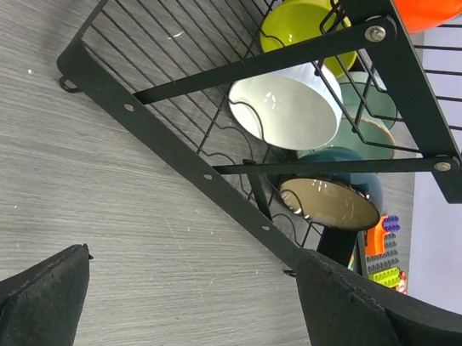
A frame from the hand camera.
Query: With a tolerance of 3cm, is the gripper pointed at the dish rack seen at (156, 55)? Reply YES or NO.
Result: NO.
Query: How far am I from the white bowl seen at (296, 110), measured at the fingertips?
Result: 29.5cm.
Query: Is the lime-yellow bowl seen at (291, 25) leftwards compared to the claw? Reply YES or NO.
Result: NO.
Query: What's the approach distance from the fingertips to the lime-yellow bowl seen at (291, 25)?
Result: 34.4cm.
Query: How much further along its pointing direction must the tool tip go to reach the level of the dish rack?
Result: 26.2cm.
